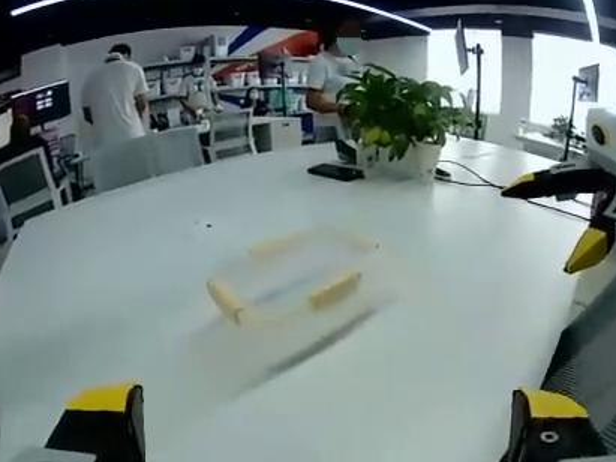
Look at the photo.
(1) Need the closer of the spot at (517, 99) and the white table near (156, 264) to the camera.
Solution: I'd say the white table near (156, 264).
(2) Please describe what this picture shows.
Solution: The picture shows a white table bearing a blurry, translucent object with pale yellow edges, a dark device and a leafy potted plant, with black and yellow gripper parts at the edges and people, chairs and shelves in the room behind.
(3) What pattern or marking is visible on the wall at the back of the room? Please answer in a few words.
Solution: Diagonal blue, white and red-orange stripes
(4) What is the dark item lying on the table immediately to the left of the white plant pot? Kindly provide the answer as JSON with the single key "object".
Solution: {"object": "flat black device resembling a mobile phone"}
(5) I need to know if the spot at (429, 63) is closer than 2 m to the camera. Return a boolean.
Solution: false
